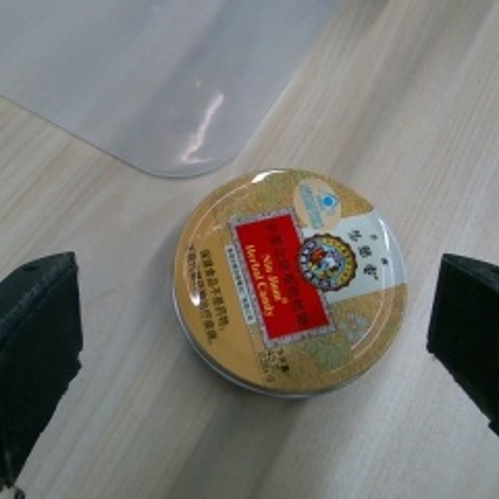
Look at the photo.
How wide is the round gold candy tin, so I know how far to open the claw?
Answer:
0.068 m.
Say the depth of the round gold candy tin.
Answer:
0.135 m.
